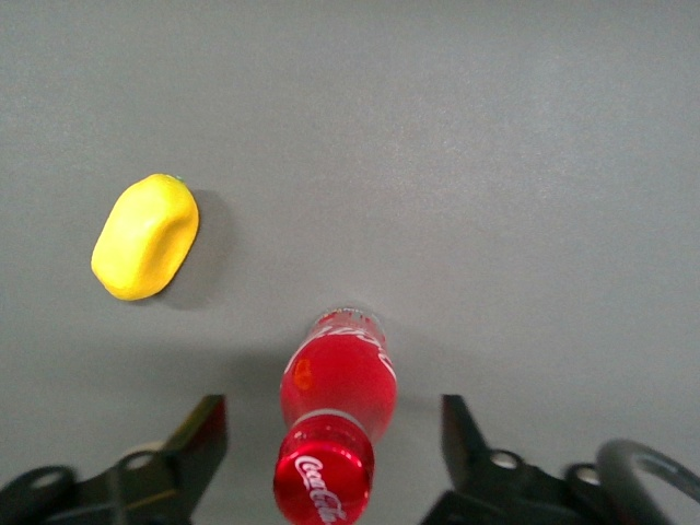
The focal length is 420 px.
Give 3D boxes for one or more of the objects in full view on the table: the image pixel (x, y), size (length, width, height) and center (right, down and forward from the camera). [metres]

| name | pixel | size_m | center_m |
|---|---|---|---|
| yellow plastic fruit | [150, 230] | [0.078, 0.042, 0.044] | [-0.123, -0.016, 0.267] |

